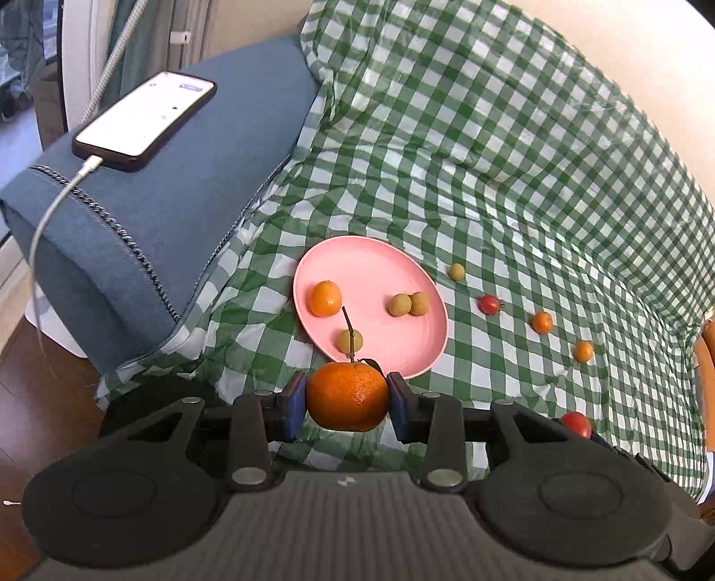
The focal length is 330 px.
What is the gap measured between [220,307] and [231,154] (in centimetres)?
15.7

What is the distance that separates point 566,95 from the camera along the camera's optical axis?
52.4 centimetres

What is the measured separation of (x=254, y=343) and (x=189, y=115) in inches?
9.11

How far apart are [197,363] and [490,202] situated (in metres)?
0.68

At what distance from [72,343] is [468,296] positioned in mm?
886

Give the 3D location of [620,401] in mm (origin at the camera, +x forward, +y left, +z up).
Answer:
(504, -575, -216)

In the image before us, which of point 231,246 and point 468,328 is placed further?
point 468,328

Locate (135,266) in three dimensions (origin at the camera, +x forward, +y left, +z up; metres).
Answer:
(0.199, 0.150, 0.023)

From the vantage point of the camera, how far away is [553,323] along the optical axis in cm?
54.4

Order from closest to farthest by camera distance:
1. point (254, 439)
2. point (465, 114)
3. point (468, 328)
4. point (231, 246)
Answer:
point (254, 439) < point (231, 246) < point (468, 328) < point (465, 114)

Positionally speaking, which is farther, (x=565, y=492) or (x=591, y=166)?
(x=591, y=166)

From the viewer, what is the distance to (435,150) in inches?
25.28

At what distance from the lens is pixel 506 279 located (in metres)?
0.56

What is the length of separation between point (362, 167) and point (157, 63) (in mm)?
594

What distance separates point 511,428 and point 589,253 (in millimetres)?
955

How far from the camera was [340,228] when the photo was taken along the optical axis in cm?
47.7

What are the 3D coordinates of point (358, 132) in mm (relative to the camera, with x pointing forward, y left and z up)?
(615, -20, 338)

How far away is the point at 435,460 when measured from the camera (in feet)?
0.21

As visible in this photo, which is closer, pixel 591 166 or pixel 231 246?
pixel 231 246

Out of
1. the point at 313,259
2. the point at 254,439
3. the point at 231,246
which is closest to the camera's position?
the point at 254,439

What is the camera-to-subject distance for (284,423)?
96 millimetres

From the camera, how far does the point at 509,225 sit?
664 millimetres

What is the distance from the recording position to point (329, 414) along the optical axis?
127mm
